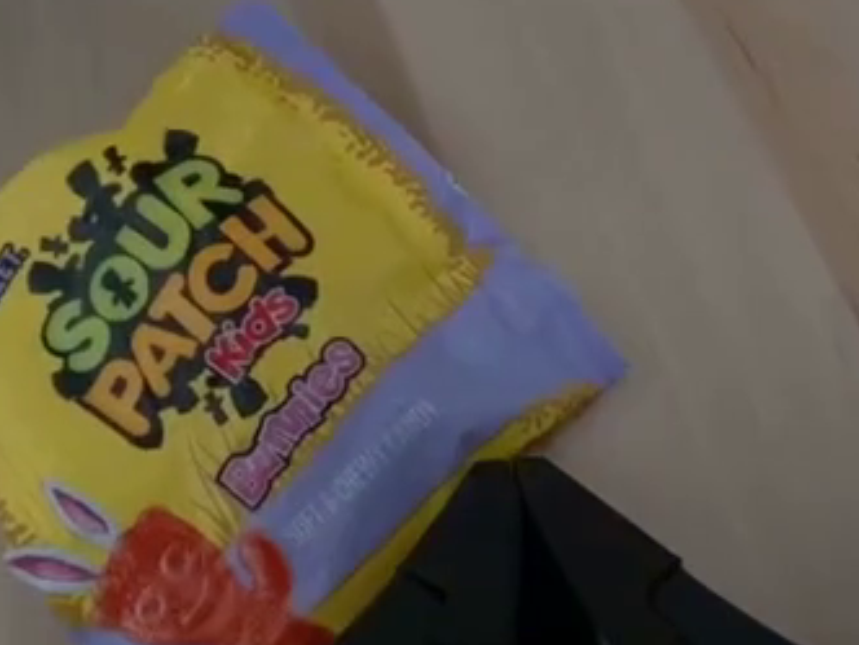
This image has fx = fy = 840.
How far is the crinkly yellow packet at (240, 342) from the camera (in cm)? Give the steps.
Actual size ≈ 7.7 cm
Opposite edges: (6, 561), (433, 164)
Apparent size = √((433 − 6)² + (561 − 164)²) = 583 px
Depth = focal length × actual size / apparent size = 840 × 7.7 / 583 = 11.1 cm
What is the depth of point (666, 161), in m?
0.122
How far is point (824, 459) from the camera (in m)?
0.108
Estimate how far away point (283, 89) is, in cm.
12.0
